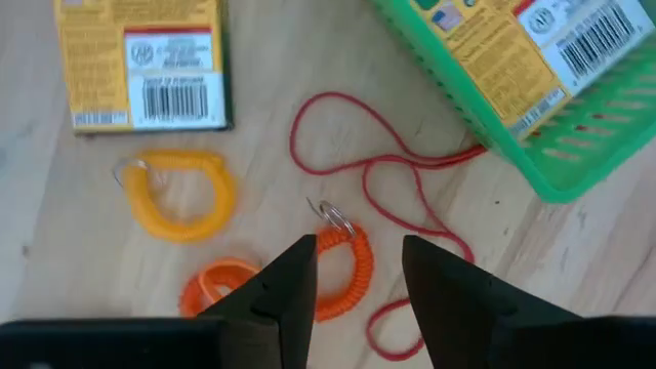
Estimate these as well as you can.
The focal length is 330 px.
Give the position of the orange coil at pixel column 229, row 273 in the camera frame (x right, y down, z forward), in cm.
[-5.3, 4.4, 17.3]
